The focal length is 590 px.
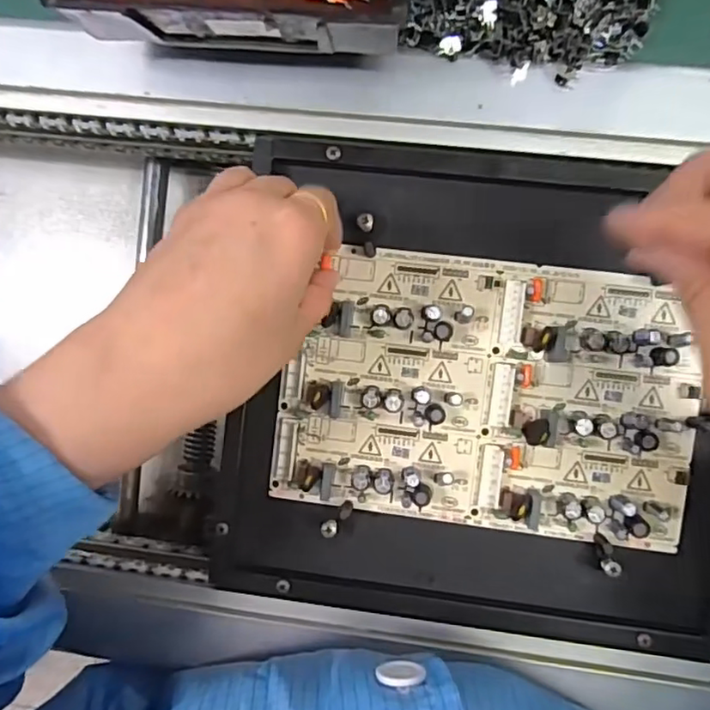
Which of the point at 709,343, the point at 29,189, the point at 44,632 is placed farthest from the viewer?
the point at 29,189

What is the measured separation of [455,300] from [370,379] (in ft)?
0.195

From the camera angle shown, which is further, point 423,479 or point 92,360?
point 423,479

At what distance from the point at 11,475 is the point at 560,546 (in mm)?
253

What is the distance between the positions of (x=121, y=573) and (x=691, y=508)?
30.3cm

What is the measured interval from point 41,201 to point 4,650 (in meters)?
0.315

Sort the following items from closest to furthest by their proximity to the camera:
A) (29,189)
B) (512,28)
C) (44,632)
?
(44,632) → (512,28) → (29,189)

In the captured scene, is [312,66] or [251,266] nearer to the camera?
[251,266]

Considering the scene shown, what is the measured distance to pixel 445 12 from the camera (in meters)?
0.287

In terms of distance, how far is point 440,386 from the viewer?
0.305m

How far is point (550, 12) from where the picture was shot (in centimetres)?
27.8

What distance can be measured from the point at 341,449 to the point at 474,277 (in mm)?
112

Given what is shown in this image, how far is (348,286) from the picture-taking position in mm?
307

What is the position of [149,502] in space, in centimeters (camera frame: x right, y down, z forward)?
(-15.2, 10.9, 43.2)

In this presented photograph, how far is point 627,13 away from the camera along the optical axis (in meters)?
0.281

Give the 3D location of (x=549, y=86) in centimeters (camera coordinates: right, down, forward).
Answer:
(9.4, -13.0, 28.9)

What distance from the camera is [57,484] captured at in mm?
196

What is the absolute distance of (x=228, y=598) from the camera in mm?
323

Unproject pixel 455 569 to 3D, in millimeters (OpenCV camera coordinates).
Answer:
(52, 112, 307)

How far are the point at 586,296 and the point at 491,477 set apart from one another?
103mm

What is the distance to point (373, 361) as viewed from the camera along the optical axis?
1.010 ft

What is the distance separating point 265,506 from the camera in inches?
12.31
